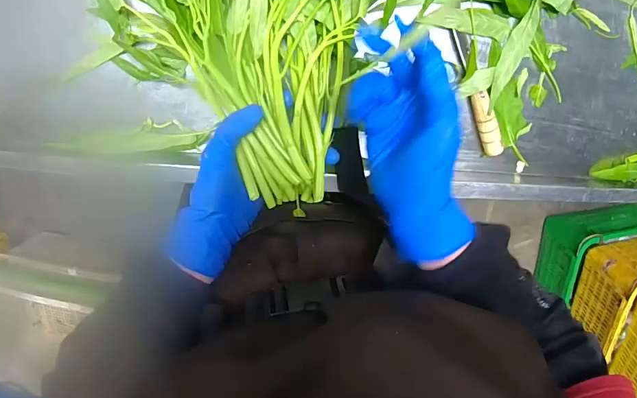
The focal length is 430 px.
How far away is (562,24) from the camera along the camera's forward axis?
453mm

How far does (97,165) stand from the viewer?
47.0 cm

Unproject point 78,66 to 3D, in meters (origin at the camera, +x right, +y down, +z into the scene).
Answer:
(-0.286, -0.152, 0.427)

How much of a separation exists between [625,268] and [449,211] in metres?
1.059

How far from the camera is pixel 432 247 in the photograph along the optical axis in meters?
0.302

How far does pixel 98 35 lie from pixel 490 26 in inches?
18.15

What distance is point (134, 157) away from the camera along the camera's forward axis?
47.3 cm

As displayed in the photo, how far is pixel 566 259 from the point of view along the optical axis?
127.4cm

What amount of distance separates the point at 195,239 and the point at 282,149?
107mm

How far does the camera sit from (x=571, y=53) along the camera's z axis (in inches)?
18.42

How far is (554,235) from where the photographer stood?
4.346 ft

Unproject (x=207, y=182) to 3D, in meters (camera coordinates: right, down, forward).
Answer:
(-0.089, -0.013, 0.334)

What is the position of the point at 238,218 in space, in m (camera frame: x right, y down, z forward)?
(-0.070, 0.018, 0.366)

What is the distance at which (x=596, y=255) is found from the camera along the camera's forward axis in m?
1.104

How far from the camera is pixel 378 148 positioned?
1.026 ft

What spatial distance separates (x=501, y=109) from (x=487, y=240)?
0.745 ft
